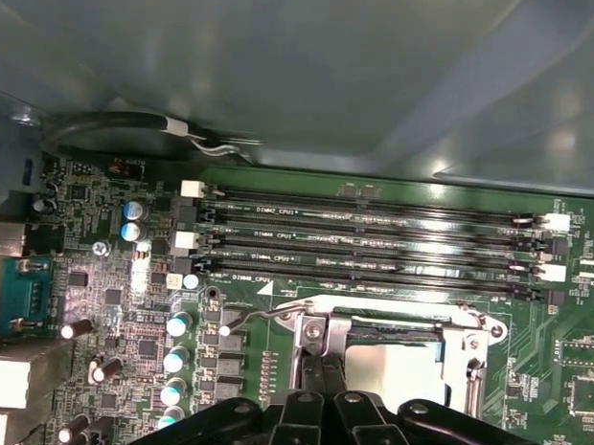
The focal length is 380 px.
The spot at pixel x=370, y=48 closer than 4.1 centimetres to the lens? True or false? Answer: False.
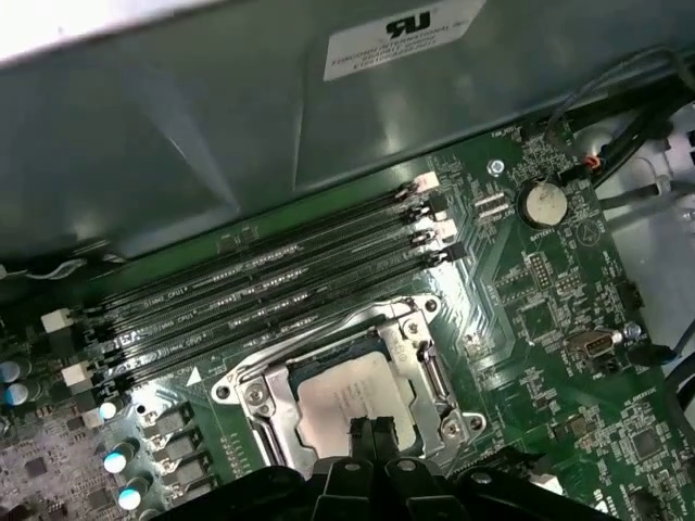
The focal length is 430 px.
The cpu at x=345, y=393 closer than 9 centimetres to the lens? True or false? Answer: False.
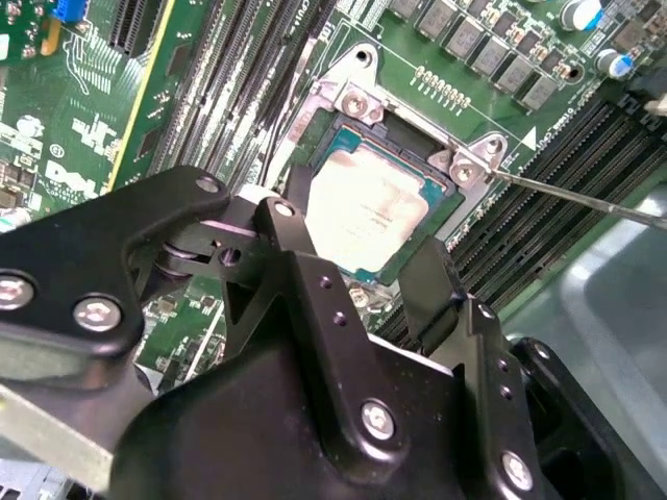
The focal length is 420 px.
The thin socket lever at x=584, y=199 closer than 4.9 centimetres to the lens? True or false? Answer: False.
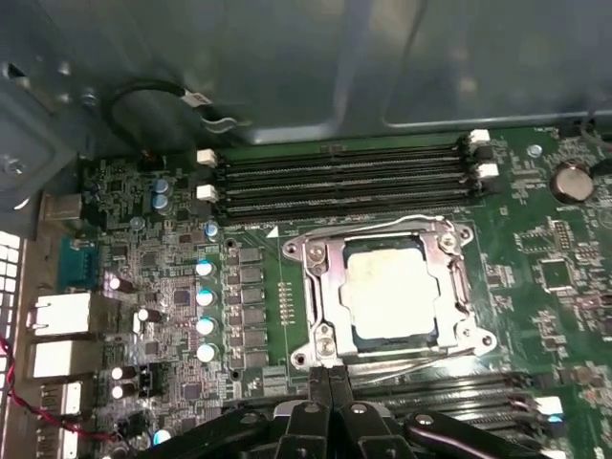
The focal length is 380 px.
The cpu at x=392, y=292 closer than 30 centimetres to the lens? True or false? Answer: True.
